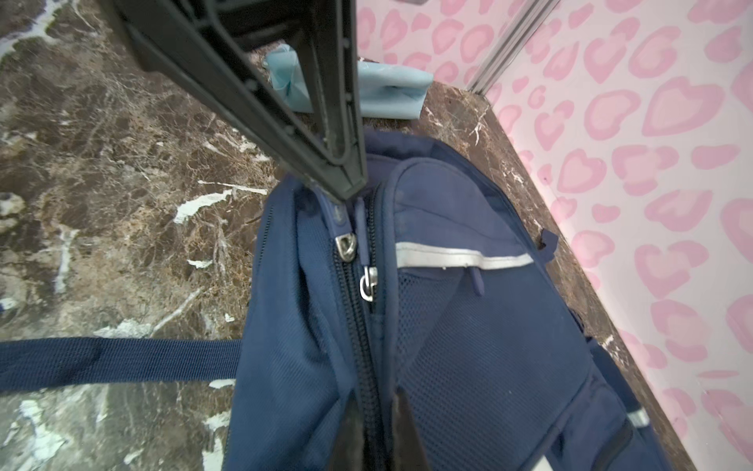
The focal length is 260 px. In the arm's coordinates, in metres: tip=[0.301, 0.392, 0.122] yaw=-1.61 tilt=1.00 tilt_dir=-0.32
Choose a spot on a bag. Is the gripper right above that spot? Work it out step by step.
Bag: at (357, 321)
Spot straight below the gripper: (370, 386)
Offset right in the image: about -0.009 m
Offset up in the image: about 0.020 m
Image right, in the arm's axes = (cos(yaw), sin(yaw)) = (cos(-1.61), sin(-1.61)) = (-0.039, -0.999)
Image up, in the arm's axes = (-sin(yaw), cos(yaw)) = (0.999, -0.039)
Move = offset right * image right + offset up * image up = -0.009 * (-0.039, -0.999) + 0.020 * (0.999, -0.039) = (0.020, 0.008) m
Target = tip + move = (0.301, 0.392) + (0.020, 0.008) = (0.321, 0.400) m
Distance to move = sqrt(0.020^2 + 0.008^2) = 0.022 m
Lined up (within 0.02 m)? 0.022 >= 0.02, so no
